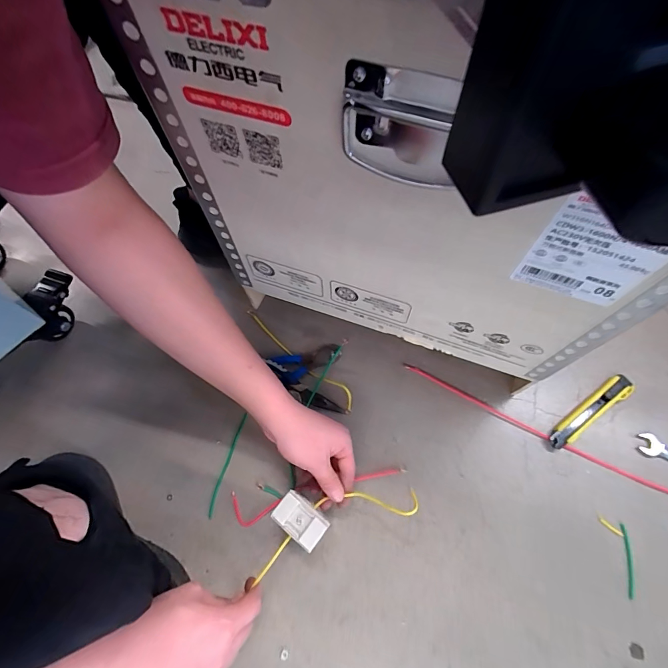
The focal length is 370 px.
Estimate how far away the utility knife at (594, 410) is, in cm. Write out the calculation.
Edge pixels: (549, 444), (628, 379)
Physical size parallel to the image plane ≈ 14.4 cm
Size in pixels = √((628 − 549)² + (444 − 379)²) = 102 px
Distance = focal length × physical size ÷ size in pixels = 370 × 14.4 ÷ 102 = 52.2 cm
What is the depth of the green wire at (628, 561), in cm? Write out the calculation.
Edge pixels: (623, 524), (632, 600)
Physical size parallel to the image plane ≈ 9.5 cm
Size in pixels = √((632 − 623)² + (600 − 524)²) = 77 px
Distance = focal length × physical size ÷ size in pixels = 370 × 9.5 ÷ 77 = 45.6 cm
